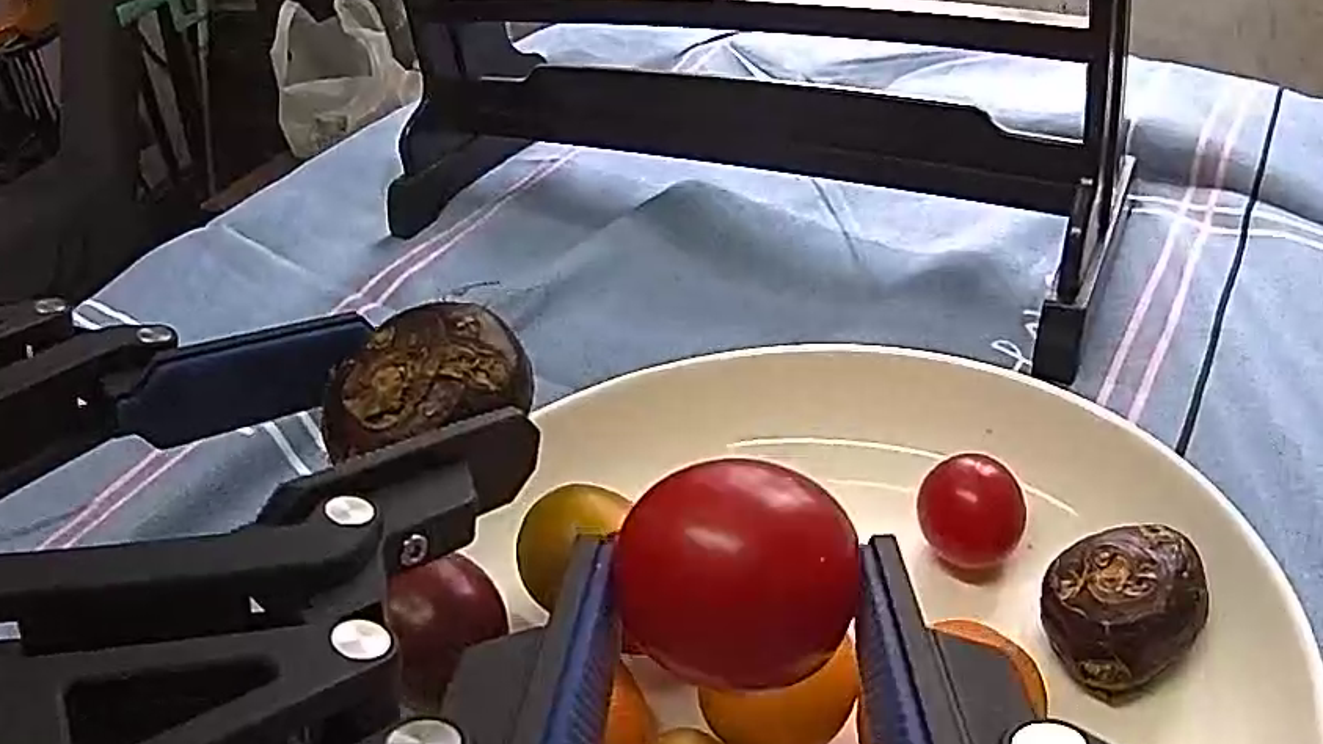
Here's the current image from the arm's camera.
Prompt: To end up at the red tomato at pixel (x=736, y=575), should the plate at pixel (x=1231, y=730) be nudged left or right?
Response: left

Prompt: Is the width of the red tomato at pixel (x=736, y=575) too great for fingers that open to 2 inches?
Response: no

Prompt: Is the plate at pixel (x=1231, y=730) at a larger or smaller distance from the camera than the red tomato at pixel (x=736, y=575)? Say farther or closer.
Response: farther

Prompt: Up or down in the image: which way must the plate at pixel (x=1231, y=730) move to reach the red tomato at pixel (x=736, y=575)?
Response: up

